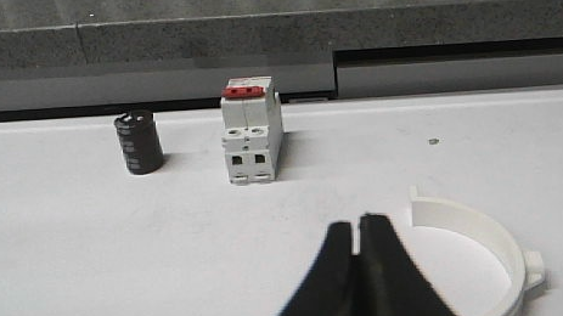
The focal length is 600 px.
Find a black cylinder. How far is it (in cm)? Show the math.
Location: (140, 142)
Edge pixels: (131, 112), (148, 172)
Span in pixels = √((148 - 131)² + (172 - 112)²) = 62 px
Physical span ≈ 5.1 cm
Depth = focal length × physical span / span in pixels = 600 × 5.1 / 62 = 49.4 cm
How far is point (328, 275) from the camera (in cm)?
9.0
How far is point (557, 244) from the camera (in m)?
0.383
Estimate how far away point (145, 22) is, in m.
0.539
